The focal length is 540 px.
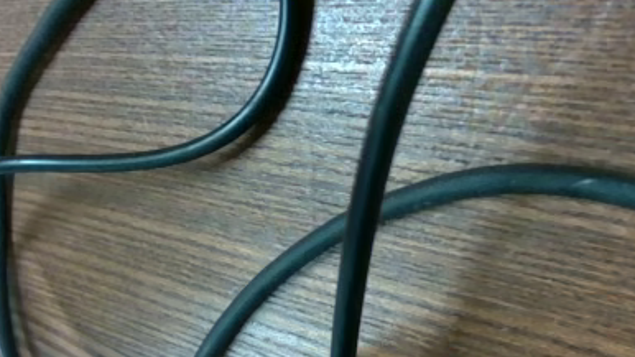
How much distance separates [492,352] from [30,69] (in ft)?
0.398

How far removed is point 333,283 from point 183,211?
1.47 inches

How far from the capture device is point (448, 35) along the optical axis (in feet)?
0.252

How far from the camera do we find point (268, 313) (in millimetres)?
102

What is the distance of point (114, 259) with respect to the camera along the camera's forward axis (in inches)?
4.96

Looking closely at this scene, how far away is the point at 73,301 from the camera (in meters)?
0.138

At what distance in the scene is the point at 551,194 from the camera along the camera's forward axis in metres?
0.071

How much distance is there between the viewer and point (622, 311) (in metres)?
0.068

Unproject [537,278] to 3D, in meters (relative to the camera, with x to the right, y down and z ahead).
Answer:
(0.031, 0.014, 0.074)

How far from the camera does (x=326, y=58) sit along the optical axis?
0.290ft

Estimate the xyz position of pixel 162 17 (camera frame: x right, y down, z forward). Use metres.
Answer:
(-0.030, -0.031, 0.107)

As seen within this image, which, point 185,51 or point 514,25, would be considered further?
point 185,51

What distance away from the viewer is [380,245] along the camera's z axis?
8.7cm

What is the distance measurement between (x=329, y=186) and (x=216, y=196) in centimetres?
2.7

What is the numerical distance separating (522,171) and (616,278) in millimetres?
19

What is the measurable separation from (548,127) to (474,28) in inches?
0.67

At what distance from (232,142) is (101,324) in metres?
0.066

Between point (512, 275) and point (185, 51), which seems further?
point (185, 51)

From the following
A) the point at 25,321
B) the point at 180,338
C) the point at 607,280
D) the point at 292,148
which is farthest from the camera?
the point at 25,321

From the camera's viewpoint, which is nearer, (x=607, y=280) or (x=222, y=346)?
(x=607, y=280)

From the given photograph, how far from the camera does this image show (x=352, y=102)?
0.087m

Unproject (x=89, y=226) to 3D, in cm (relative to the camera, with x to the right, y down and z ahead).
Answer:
(-5.5, 1.2, 13.0)

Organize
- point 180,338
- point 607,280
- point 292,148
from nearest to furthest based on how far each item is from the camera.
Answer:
point 607,280 < point 292,148 < point 180,338
